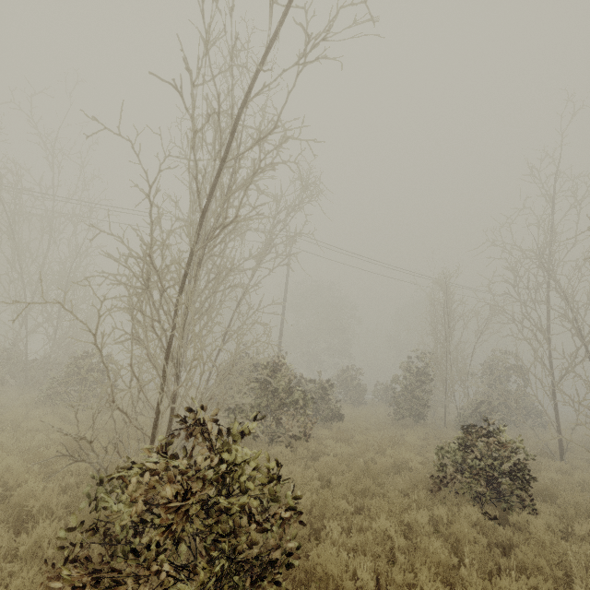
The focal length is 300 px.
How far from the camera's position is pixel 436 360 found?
17125 millimetres

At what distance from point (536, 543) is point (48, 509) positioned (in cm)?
858

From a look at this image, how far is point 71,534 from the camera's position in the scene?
4.64m

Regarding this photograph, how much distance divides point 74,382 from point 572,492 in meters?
18.5

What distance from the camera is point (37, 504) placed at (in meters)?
4.86

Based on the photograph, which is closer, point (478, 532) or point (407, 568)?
point (407, 568)

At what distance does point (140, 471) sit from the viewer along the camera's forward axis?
339 cm

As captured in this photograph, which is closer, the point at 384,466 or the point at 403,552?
the point at 403,552

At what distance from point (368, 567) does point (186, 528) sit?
321 cm

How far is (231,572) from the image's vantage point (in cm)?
242

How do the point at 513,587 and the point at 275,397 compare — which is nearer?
the point at 513,587

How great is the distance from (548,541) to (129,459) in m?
7.05

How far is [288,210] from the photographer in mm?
12805

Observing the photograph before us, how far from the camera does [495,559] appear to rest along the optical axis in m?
5.02

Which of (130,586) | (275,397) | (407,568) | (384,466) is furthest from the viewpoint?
(275,397)

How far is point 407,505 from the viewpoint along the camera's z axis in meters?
6.84

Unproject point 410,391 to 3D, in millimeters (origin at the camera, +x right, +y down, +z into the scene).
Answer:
(6459, 5378, 16469)

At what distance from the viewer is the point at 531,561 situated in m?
4.73

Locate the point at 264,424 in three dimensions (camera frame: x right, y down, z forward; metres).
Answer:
(-1.28, 5.35, 12.19)

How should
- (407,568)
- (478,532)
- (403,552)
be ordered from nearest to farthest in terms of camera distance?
(407,568) < (403,552) < (478,532)

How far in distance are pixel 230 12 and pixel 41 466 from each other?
10010mm

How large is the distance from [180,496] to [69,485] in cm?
609
